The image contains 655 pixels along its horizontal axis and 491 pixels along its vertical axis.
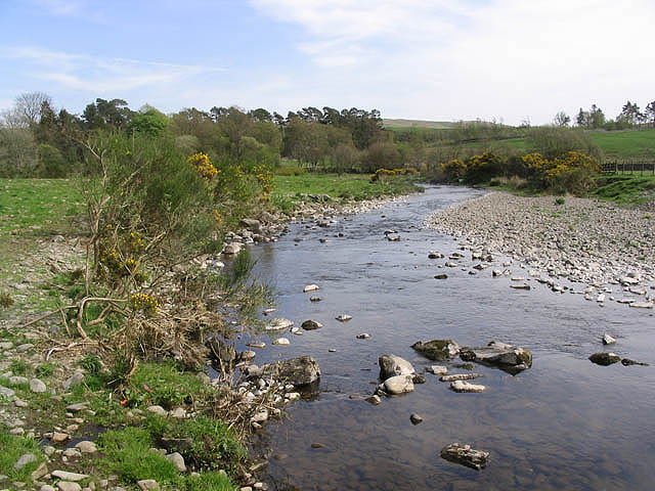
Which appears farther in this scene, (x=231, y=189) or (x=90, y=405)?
(x=231, y=189)

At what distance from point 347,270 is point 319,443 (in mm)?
12412

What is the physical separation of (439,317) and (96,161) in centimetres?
1040

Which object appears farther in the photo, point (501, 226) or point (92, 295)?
point (501, 226)

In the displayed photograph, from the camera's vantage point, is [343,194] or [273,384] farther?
[343,194]

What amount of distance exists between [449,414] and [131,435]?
5.02 metres

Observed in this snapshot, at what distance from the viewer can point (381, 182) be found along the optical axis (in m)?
73.1

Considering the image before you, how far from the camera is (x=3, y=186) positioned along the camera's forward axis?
101 ft

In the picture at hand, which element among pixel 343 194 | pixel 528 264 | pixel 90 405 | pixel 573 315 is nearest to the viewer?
pixel 90 405

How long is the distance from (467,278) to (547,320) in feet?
15.8

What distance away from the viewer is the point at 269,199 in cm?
3584

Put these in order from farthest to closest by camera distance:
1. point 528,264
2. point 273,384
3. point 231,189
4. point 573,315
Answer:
point 231,189 → point 528,264 → point 573,315 → point 273,384

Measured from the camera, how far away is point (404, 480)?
7.16 meters

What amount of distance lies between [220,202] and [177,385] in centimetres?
1969

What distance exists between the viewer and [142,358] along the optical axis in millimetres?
9953

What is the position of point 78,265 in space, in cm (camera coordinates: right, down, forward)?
(-712, 57, 1529)

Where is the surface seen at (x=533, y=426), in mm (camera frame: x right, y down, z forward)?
(3310, 2899, 8586)

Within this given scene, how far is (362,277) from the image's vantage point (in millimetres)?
19109

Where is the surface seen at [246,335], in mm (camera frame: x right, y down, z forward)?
(-1950, 2146, 12820)

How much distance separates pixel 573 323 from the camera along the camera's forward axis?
1332cm

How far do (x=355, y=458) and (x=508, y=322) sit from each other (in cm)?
739

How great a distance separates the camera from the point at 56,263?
15.2 m

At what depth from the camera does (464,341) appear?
1242cm
